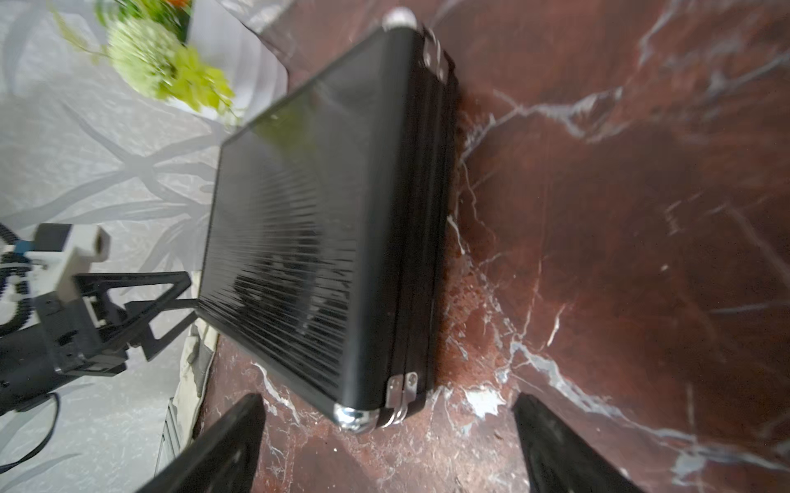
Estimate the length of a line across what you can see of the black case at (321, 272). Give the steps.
Actual size ≈ 19.0 cm
Opposite edges: (309, 402), (343, 55)
Size in pixels = √((343 − 309)² + (402 − 55)²) = 349 px
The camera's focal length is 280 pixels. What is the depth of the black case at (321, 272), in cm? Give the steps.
Distance = focal length × actual size ÷ size in pixels = 280 × 19.0 ÷ 349 = 15.2 cm
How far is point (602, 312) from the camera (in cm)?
12.2
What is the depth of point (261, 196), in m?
0.232
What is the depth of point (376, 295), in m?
0.133
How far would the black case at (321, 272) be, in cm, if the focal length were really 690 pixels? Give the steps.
Distance = focal length × actual size ÷ size in pixels = 690 × 19.0 ÷ 349 = 37.6 cm
